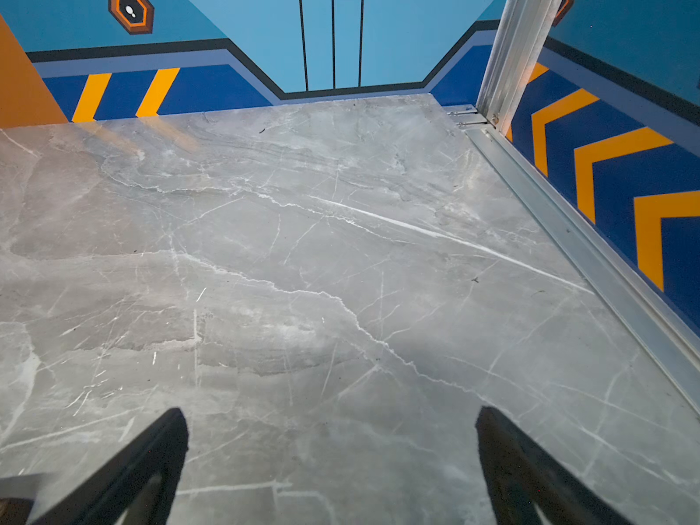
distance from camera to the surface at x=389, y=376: 177 mm
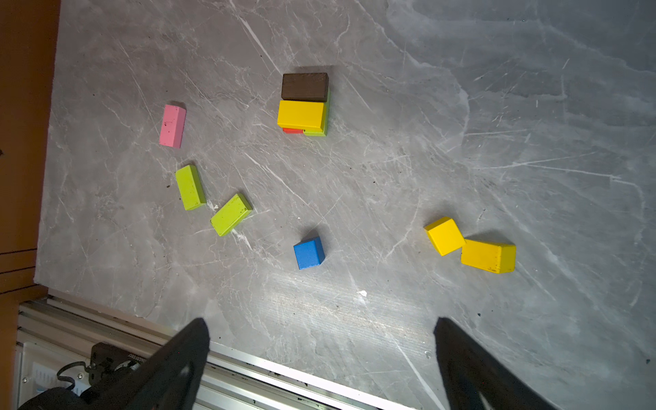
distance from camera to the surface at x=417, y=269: 289 mm
